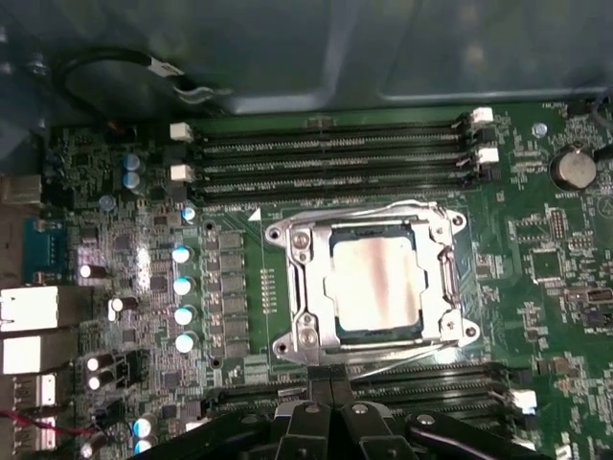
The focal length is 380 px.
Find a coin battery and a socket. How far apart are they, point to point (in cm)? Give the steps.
Coin battery: at (574, 168), depth: about 19.6 cm
Socket: at (345, 214), depth: about 18.9 cm
Offset in the image plane: about 12.3 cm
Depth offset = 19.6 - 18.9 = 0.7 cm
Total distance = sqrt(offset in the image plane^2 + depth offset^2) = sqrt(12.3^2 + 0.7^2) = 12.3 cm
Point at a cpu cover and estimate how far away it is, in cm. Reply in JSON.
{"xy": [305, 288], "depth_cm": 18.3}
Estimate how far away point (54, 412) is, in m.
0.162
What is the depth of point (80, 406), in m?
0.174
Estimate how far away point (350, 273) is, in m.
0.182
